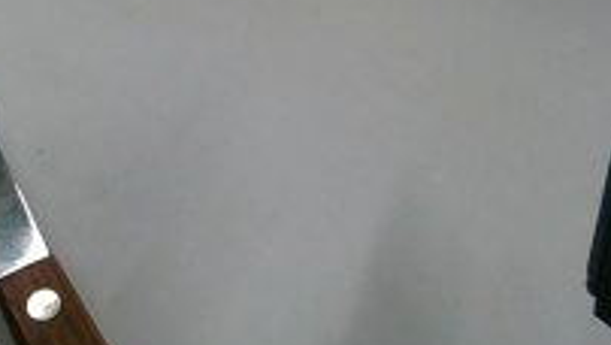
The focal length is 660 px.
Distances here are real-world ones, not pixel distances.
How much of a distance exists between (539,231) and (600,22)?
0.294 ft

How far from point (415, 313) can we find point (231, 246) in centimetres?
4.1

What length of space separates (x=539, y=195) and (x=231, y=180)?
0.076m

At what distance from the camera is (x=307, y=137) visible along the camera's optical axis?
0.165 meters

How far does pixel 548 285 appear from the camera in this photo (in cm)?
15.6

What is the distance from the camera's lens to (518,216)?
16.6 centimetres

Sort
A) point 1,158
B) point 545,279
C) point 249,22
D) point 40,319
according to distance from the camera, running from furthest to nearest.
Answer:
point 249,22 → point 545,279 → point 1,158 → point 40,319

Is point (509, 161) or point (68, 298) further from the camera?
point (509, 161)

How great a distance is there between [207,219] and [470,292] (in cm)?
5.9

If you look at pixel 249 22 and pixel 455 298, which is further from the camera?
pixel 249 22

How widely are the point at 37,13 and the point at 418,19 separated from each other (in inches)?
4.38

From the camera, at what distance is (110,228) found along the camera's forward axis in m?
0.138

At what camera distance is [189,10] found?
182 mm

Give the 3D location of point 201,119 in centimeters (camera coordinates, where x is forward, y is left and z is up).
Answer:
(16.1, 2.6, 1.3)

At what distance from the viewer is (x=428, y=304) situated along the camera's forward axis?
0.147 m

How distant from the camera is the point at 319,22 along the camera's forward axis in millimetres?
191

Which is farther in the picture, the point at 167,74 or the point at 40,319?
the point at 167,74

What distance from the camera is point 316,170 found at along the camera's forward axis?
0.160m

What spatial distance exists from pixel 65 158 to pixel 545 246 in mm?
113

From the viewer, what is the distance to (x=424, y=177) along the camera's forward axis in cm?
16.6

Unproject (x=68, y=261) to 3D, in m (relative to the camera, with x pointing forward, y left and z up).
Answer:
(0.132, 0.049, -0.019)

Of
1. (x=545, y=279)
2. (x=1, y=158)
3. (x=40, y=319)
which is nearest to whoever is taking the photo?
(x=40, y=319)

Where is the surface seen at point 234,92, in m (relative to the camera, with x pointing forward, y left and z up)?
(0.168, 0.019, 0.021)
